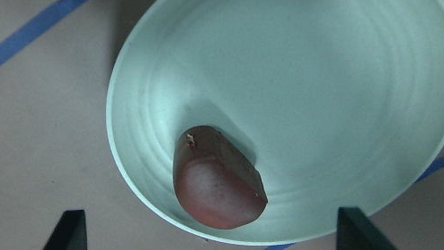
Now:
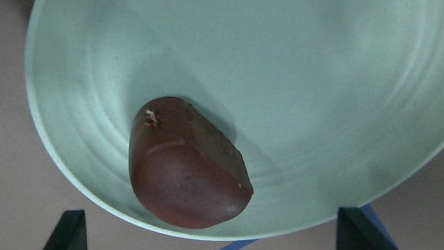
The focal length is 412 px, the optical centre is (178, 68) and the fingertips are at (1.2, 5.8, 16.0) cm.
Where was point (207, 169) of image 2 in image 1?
[232, 180]
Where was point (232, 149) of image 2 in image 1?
[252, 168]
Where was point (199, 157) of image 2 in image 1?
[225, 170]
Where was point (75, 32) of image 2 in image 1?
[139, 77]
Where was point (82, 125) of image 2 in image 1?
[139, 145]
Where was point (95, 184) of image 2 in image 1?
[147, 191]
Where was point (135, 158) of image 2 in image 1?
[178, 170]
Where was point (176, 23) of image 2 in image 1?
[210, 72]
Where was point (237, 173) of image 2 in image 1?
[254, 186]
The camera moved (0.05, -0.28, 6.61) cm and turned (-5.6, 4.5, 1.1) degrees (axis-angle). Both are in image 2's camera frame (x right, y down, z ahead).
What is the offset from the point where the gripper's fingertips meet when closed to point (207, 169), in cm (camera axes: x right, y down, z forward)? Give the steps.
In image 1: (232, 180)
Lens distortion: small
Without the rotation = (232, 180) rotated by (5.6, -4.5, -1.1) degrees = (200, 136)
Shift in y = 136 − 169 = -33 px
Pixels from centre = 136 − 68 = 68 px
Depth = (focal length × move down − pixels from centre × move ahead) ÷ shift = (412 × (-0.28) − 68 × 6.61) ÷ (-33) = (-115.36 − 449.48) ÷ (-33) = -564.84 ÷ (-33) = 17.1 cm
Right of the camera = (x − centre x) × depth ÷ focal length = (207 − 178) × 17.1 ÷ 412 = 1.2 cm
Down from the camera = (y − centre y) × depth ÷ focal length = (169 − 68) × 17.1 ÷ 412 = 4.2 cm
From the fingertips = (right, down, depth) − fingertips = (1.2, 4.2, 17.1) − (1.2, 5.8, 16.0) = (0.0, -1.6, 1.1) cm
Is that point where the fingertips would close? maybe
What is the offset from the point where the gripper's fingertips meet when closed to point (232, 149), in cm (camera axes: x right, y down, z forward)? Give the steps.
In image 1: (252, 168)
Lens distortion: small
Without the rotation = (252, 168) rotated by (5.6, -4.5, -1.1) degrees = (219, 124)
Shift in y = 124 − 149 = -25 px
Pixels from centre = 124 − 68 = 56 px
Depth = (focal length × move down − pixels from centre × move ahead) ÷ shift = (412 × (-0.28) − 56 × 6.61) ÷ (-25) = (-115.36 − 370.16) ÷ (-25) = -485.52 ÷ (-25) = 19.4 cm
Right of the camera = (x − centre x) × depth ÷ focal length = (232 − 178) × 19.4 ÷ 412 = 2.5 cm
Down from the camera = (y − centre y) × depth ÷ focal length = (149 − 68) × 19.4 ÷ 412 = 3.8 cm
From the fingertips = (right, down, depth) − fingertips = (2.5, 3.8, 19.4) − (1.2, 5.8, 16.0) = (1.3, -2.0, 3.4) cm
Is that point where the fingertips would close? no
